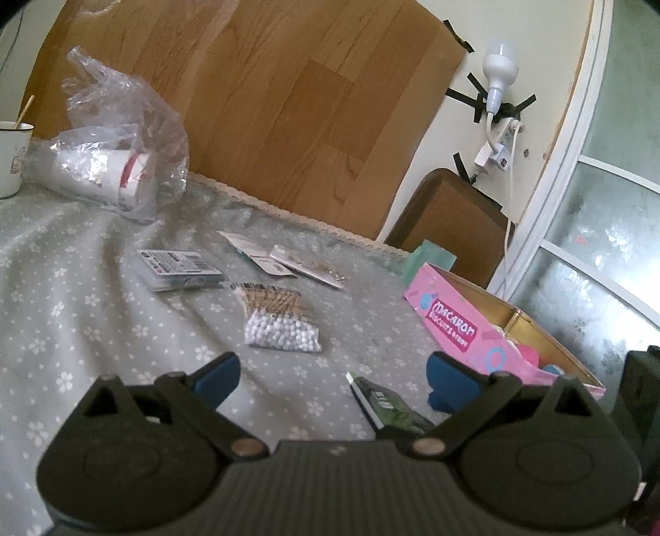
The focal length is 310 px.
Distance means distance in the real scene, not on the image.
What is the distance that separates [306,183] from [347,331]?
0.305 m

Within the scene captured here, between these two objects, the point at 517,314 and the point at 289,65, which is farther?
the point at 517,314

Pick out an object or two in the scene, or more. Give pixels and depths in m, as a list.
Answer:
- brown chair (449,222): 0.624 m
- pink macaron box (474,334): 0.344 m
- flat packet (179,268): 0.244 m
- white cup (111,173): 0.288 m

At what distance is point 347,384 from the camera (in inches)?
9.21

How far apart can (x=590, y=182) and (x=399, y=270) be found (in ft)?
1.933

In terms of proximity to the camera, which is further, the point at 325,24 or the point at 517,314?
the point at 517,314

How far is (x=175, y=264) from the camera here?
9.71 inches

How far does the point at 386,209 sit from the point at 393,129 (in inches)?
6.37

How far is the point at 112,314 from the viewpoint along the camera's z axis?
165 millimetres

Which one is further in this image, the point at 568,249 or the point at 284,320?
the point at 568,249

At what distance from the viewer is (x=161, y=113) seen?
1.122ft

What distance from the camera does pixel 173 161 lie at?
37.5 cm

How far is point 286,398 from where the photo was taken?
0.191 metres

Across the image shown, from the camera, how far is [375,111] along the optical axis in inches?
18.96

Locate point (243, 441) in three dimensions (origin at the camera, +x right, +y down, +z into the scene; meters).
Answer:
(-0.022, 0.037, 0.062)

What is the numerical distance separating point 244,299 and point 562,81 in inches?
39.87

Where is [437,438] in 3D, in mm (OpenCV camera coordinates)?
(23, 37, 63)

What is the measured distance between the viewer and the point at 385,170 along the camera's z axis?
551 mm
